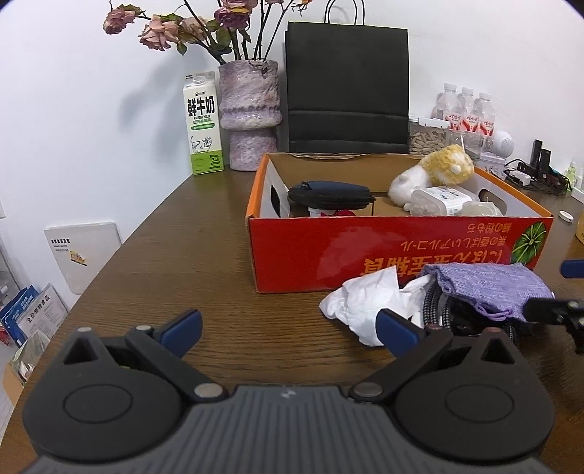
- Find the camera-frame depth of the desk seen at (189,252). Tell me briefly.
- About 30.0 centimetres from the camera.
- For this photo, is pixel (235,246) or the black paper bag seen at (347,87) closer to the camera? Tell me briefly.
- Pixel (235,246), I think.
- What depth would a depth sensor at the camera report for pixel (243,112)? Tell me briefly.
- Its depth is about 49.8 centimetres.
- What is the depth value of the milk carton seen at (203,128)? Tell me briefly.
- Maybe 53.9 centimetres.
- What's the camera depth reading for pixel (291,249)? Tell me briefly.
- It's about 20.5 centimetres away.
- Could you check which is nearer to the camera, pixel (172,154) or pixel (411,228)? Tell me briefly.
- The closer one is pixel (411,228).
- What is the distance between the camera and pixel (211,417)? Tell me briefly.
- Estimated at 4.8 centimetres.
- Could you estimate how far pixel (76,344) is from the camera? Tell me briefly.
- Close to 6.9 centimetres.
